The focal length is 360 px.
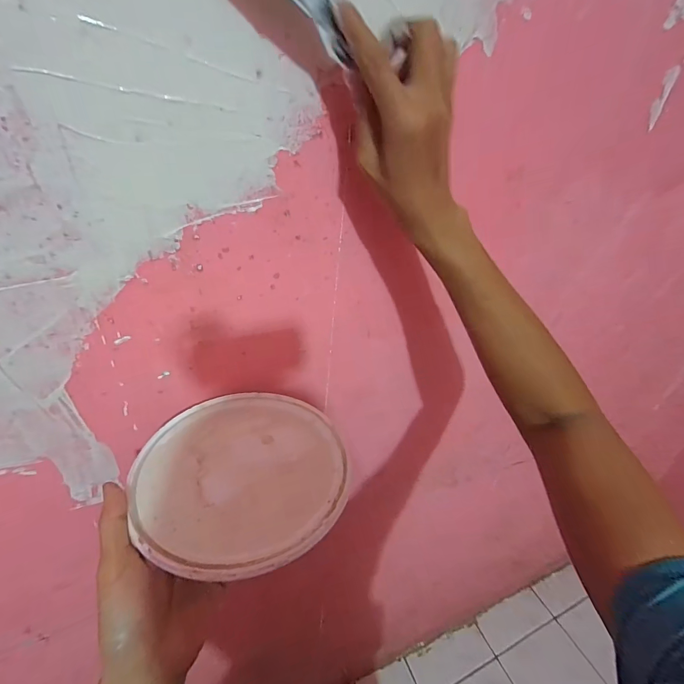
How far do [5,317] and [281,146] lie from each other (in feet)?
0.837

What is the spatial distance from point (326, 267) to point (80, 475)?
0.337 m

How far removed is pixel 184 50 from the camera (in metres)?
0.243

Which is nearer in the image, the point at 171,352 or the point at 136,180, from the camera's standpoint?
the point at 136,180

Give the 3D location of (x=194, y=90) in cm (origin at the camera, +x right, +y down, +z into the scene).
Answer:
(-10.4, -17.8, 25.6)

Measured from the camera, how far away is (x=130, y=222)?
28.2 centimetres

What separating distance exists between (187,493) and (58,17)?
1.055 ft

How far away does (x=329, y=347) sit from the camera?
0.421 metres

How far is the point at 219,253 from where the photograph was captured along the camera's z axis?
319 mm

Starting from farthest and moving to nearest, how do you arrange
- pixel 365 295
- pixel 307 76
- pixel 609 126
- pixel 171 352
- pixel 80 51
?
pixel 609 126 > pixel 365 295 > pixel 171 352 > pixel 307 76 > pixel 80 51

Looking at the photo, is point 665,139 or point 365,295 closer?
point 365,295

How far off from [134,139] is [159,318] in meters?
0.143

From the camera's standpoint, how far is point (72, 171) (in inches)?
9.90

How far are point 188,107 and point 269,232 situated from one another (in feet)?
0.349

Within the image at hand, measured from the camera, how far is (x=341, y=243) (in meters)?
0.361

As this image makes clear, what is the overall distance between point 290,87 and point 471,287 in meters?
0.215

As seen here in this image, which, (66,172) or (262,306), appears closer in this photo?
(66,172)

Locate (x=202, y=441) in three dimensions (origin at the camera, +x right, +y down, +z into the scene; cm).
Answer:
(-12.7, 9.0, 32.6)

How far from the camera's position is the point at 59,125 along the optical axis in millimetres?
237

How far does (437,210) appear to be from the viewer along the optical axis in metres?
0.280

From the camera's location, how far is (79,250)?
0.278 m

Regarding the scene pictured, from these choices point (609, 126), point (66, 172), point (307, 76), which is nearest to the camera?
point (66, 172)

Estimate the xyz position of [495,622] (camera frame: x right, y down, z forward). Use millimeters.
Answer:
(564, 1035, 1329)
